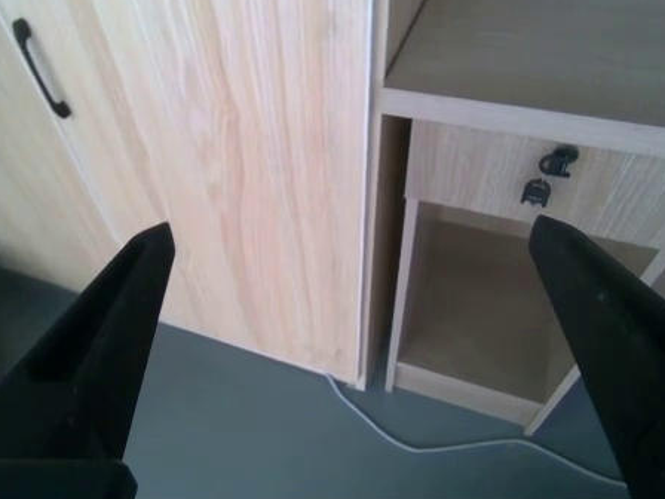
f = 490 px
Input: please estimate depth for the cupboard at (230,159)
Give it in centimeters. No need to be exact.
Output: 56 centimeters
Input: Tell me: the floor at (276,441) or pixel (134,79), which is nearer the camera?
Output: Pixel (134,79)
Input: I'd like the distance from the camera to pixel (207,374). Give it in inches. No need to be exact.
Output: 37 inches
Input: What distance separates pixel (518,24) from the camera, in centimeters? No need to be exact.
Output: 52 centimeters
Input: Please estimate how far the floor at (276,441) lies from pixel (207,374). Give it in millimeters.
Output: 193 millimeters
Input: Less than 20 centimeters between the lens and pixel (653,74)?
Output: No
